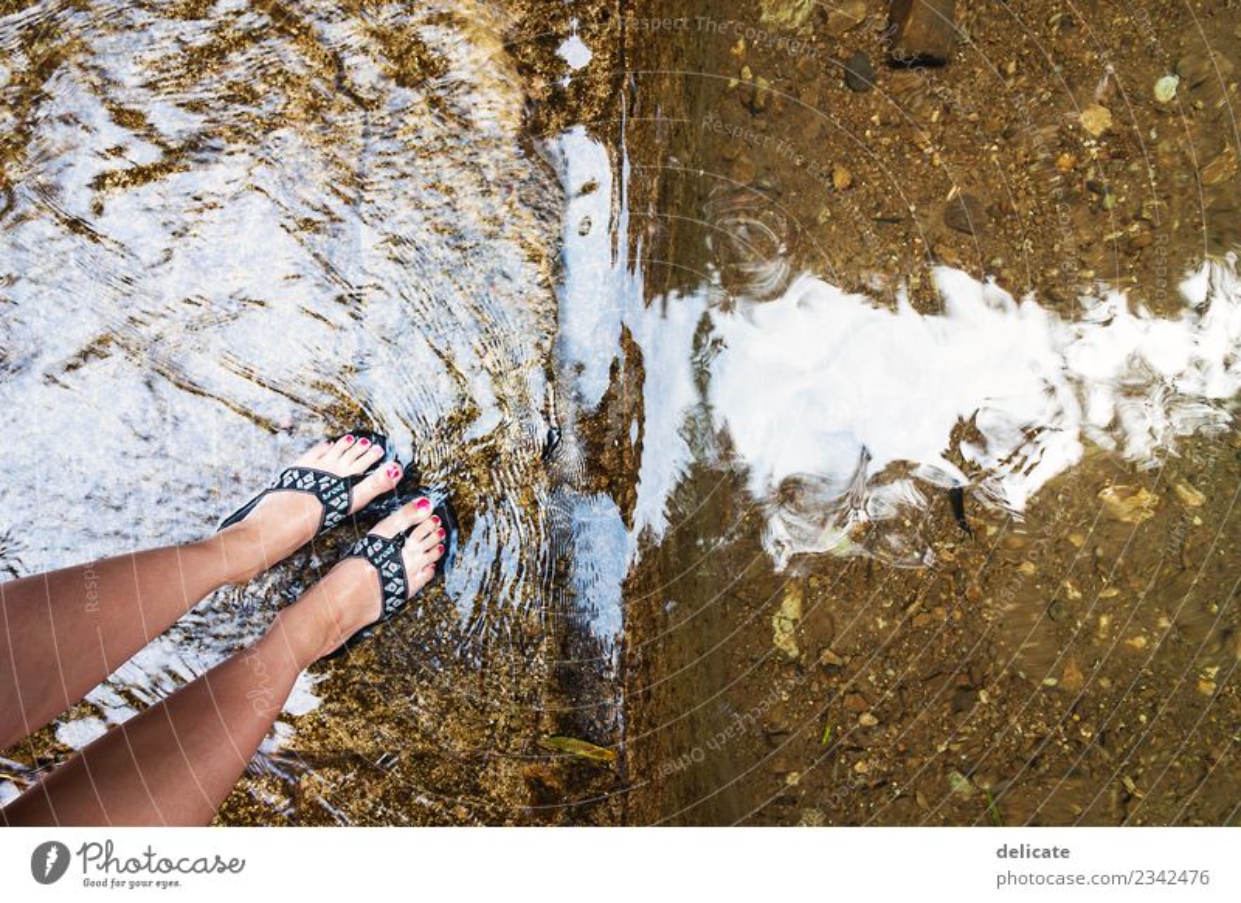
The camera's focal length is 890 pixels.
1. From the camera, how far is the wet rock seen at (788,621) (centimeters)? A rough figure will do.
105 centimeters.
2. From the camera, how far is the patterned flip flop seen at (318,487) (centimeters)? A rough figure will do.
107 centimeters.
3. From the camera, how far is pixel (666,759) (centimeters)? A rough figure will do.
105 centimeters.
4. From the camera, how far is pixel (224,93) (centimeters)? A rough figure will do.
105 centimeters.
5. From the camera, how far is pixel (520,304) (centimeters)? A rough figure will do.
106 centimeters.
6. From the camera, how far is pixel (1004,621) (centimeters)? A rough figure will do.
103 centimeters.
